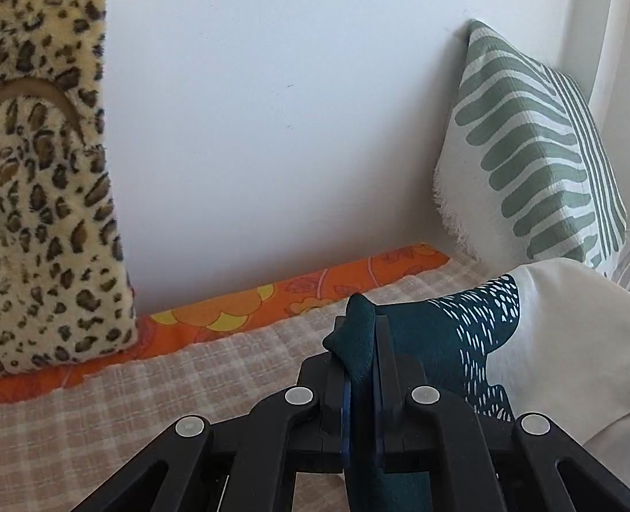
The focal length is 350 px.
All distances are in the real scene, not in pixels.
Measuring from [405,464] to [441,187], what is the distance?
0.587m

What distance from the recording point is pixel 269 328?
0.375 metres

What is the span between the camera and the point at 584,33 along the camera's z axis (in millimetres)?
642

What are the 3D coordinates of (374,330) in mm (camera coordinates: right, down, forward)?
(18, 23, 104)

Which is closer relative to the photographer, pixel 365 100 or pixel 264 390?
pixel 264 390

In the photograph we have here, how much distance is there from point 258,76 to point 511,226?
460 mm

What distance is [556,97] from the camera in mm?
592

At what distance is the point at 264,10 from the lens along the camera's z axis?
331 mm

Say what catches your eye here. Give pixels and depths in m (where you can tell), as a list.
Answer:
- checked bedspread [80, 427]
- orange sheet [253, 307]: 0.412 m
- leopard-print cushion [6, 197]

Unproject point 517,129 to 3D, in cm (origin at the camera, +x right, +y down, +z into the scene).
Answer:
(32.7, -20.7, 48.3)

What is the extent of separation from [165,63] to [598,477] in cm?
41.9

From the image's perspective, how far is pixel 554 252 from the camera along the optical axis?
468mm

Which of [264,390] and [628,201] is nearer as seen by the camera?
[264,390]

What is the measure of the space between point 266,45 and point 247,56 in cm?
2.7

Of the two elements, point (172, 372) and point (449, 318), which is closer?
point (449, 318)

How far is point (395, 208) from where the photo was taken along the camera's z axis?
618 mm

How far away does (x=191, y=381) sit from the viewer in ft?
0.977

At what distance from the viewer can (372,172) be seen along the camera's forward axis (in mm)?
548
